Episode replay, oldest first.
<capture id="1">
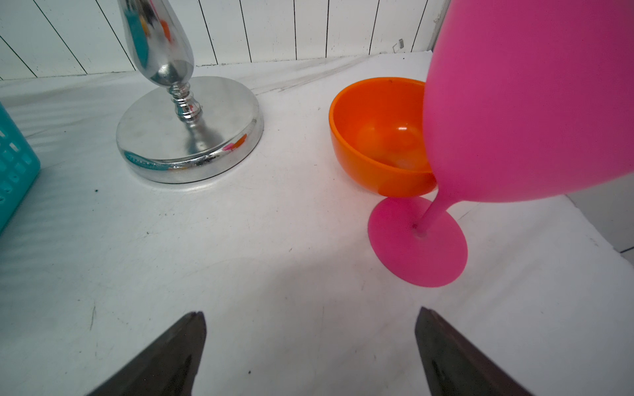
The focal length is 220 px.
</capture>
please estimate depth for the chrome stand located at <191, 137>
21.4 centimetres

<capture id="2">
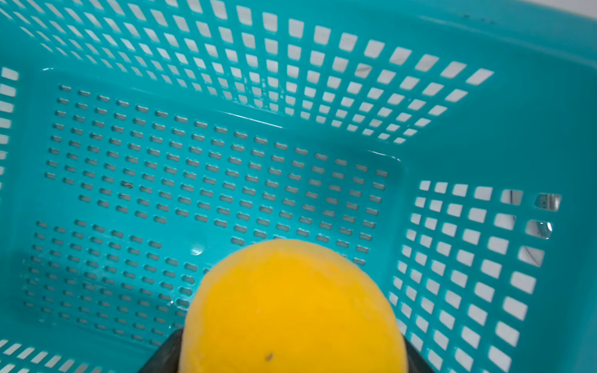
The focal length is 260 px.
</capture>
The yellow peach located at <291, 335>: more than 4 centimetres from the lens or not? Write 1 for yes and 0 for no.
1

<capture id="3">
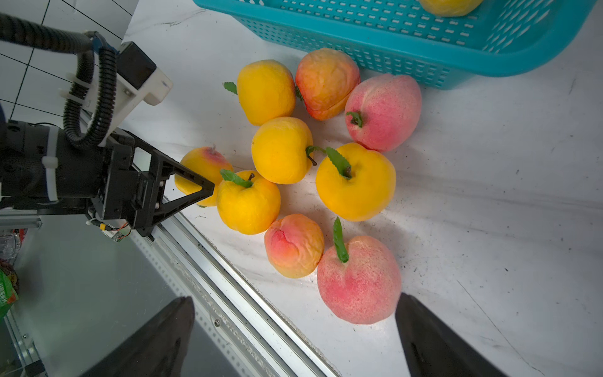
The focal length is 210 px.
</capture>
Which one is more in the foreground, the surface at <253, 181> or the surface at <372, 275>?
The surface at <372, 275>

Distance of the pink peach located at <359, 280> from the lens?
18.5 centimetres

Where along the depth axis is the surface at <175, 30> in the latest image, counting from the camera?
41.7 centimetres

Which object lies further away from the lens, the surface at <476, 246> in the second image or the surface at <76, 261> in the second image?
The surface at <76, 261> in the second image

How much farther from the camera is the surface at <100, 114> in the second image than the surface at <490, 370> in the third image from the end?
12.5 centimetres

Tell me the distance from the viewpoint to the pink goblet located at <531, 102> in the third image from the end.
6.5 centimetres

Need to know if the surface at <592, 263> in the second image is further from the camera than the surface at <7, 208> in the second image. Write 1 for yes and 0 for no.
0

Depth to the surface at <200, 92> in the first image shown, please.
25.8 centimetres

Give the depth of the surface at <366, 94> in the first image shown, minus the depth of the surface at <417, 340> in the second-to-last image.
4.7 centimetres

